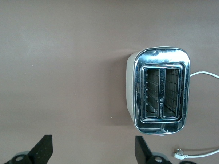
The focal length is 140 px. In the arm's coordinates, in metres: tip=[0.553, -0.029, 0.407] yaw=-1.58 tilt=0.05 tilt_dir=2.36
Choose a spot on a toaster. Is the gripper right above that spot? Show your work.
Toaster: pixel (161, 90)
Where the gripper would land: (103, 86)
Error right in the picture ≈ 0.166 m
Error up in the picture ≈ 0.013 m, after correcting for the viewing angle (in raw pixels, the point is below the landing spot)
Picture right, in the arm's axes = (cos(yaw), sin(yaw)) = (cos(-1.58), sin(-1.58)) = (-0.009, -1.000)
Picture up, in the arm's axes = (-sin(yaw), cos(yaw)) = (1.000, -0.009)
Move = error right × picture right + error up × picture up = 0.166 × (-0.009, -1.000) + 0.013 × (1.000, -0.009) = (0.012, -0.166) m
New position = tip + move = (0.553, -0.029) + (0.012, -0.166) = (0.565, -0.195) m
Distance to move = √(0.012² + (-0.166)²) = 0.166 m
Lined up (within 0.02 m)? 0.166 ≥ 0.02, so no
